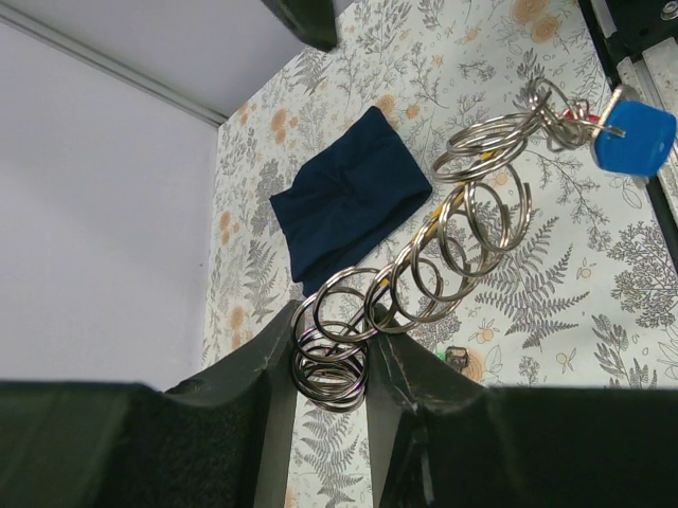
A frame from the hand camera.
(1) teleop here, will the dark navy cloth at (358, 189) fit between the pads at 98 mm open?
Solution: no
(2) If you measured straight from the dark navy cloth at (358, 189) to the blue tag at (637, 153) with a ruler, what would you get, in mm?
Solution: 385 mm
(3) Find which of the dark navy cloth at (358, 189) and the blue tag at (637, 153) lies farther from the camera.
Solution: the dark navy cloth
